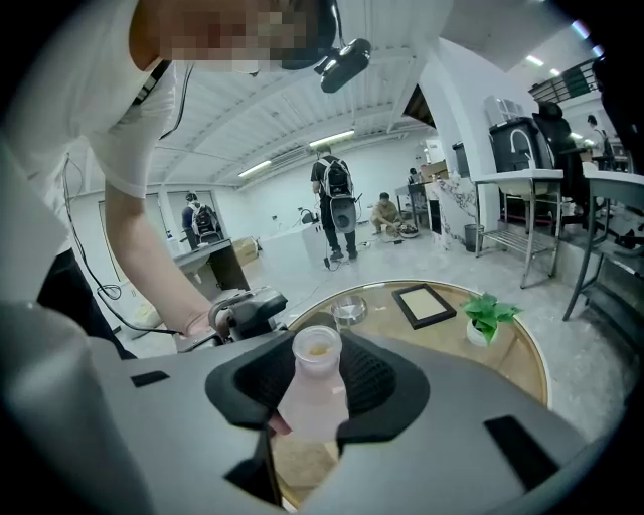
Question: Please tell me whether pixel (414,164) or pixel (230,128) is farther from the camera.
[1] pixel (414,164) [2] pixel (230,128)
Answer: 1

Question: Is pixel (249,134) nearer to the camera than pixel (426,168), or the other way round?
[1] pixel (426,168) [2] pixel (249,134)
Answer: 1

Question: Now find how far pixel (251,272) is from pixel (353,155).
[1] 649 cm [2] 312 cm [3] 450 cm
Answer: 3

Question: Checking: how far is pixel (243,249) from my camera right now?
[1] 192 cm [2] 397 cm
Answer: 2

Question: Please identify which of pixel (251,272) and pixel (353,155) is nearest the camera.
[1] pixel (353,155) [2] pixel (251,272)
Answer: 2

